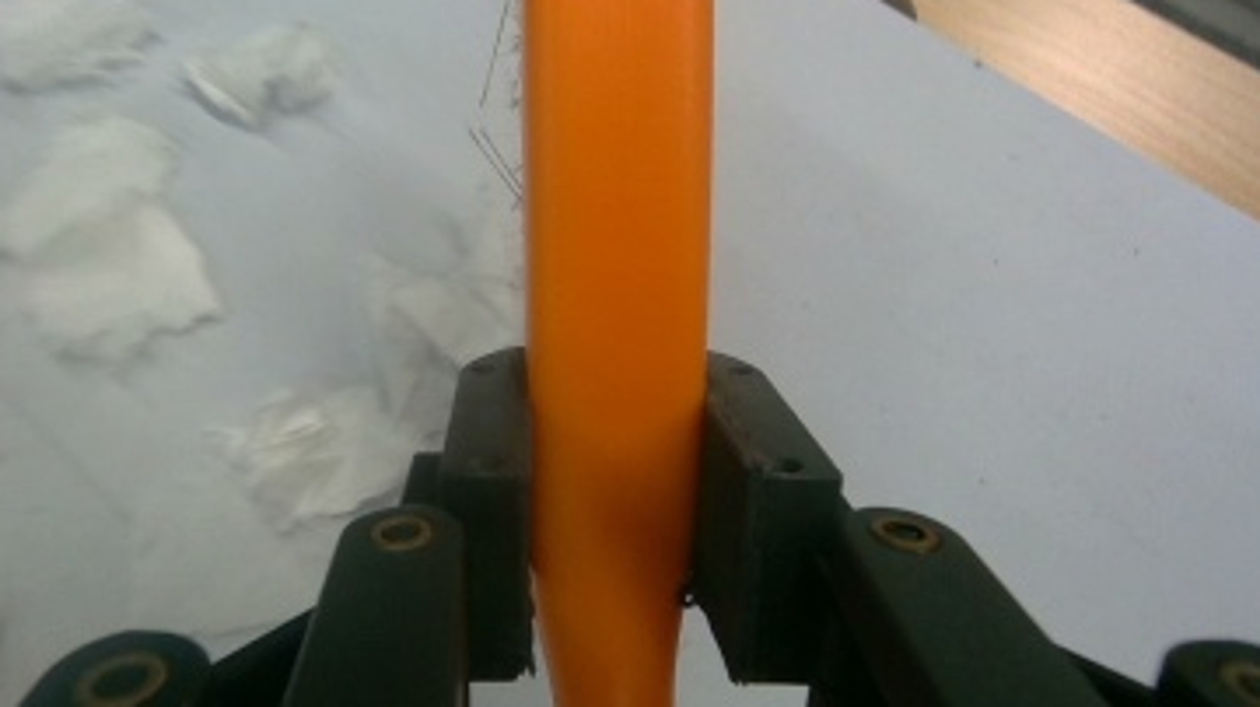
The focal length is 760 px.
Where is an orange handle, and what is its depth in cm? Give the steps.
Position in the image: (617, 5)
Opposite edges: (530, 371), (701, 371)
Apparent size = 701 - 530 = 171 px
Real size ≈ 2.0 cm
Distance from the camera = focal length * real size / apparent size = 760 * 2.0 / 171 = 8.9 cm
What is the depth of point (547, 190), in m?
0.09
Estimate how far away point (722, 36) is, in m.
0.27
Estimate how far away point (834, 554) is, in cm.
7.3
